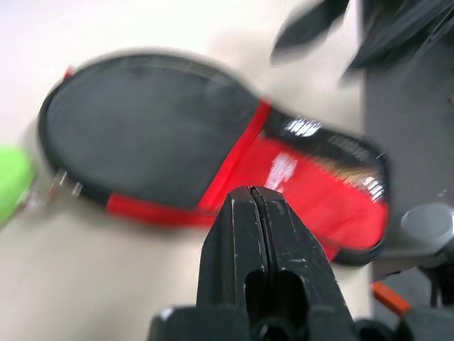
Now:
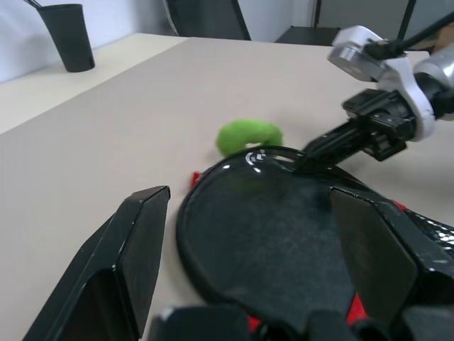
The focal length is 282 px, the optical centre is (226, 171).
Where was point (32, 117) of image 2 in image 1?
out of view
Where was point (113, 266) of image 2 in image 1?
on the gripper
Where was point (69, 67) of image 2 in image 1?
out of view
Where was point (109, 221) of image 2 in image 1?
on the gripper
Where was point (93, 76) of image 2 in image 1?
out of view
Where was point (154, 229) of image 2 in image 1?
on the gripper
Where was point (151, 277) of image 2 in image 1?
on the gripper
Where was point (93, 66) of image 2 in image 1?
out of view
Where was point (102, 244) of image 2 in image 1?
on the gripper
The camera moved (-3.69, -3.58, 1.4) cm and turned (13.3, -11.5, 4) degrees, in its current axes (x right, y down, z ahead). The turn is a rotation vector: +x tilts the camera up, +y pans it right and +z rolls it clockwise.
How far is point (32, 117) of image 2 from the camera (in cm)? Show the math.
Same point in image 1: out of view, so can't triangulate
Depth by eye ≈ 45.6 cm
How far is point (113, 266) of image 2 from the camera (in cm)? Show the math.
Same point in image 1: it moves with the camera, so can't triangulate
Depth by eye ≈ 5.8 cm
